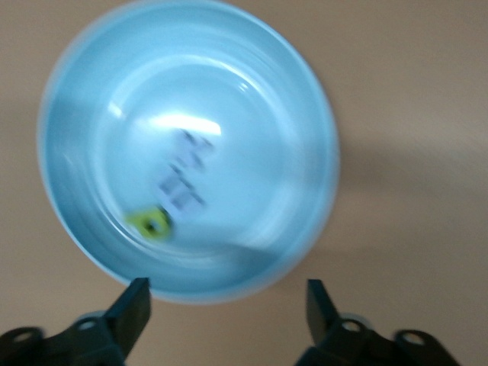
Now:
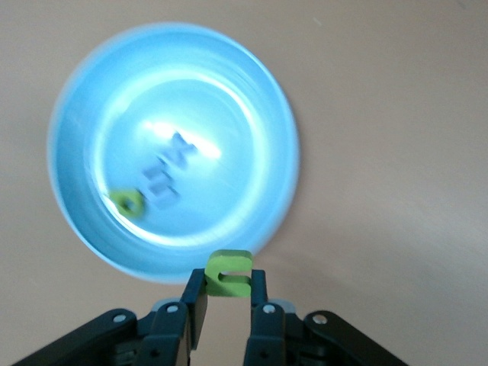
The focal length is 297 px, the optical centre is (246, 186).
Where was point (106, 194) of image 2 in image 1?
[122, 217]
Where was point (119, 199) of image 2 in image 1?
[141, 221]
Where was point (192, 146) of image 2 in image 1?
[206, 144]
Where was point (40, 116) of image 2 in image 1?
[21, 147]
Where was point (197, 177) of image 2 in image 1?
[221, 178]
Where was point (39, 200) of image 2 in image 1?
[51, 240]
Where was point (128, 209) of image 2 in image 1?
[153, 230]
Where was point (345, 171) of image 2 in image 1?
[388, 135]
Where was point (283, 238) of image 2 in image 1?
[331, 223]
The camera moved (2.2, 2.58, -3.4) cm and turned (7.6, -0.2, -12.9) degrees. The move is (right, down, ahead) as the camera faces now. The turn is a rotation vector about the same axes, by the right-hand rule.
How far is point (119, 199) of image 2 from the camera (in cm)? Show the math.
Same point in image 1: (141, 221)
Lens distortion: small
Without the rotation = (141, 221) rotated by (-7.6, 0.2, 12.9) degrees = (130, 236)
Disparity in y = 236 - 199 = 37 px
Pixels from centre = 236 - 186 = 50 px
Depth = (focal length * move down - pixels from centre * move ahead) / disparity = (297 * 2.58 - 50 * (-3.4)) / 37 = (766.26 - (-170)) / 37 = 936.26 / 37 = 25.3 cm
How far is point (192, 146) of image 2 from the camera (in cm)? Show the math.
Same point in image 1: (206, 144)
Lens distortion: small
Without the rotation = (206, 144) rotated by (-7.6, 0.2, 12.9) degrees = (213, 176)
Disparity in y = 176 - 146 = 30 px
Pixels from centre = 176 - 186 = -10 px
Depth = (focal length * move down - pixels from centre * move ahead) / disparity = (297 * 2.58 - (-10) * (-3.4)) / 30 = (766.26 - 34) / 30 = 732.26 / 30 = 24.4 cm
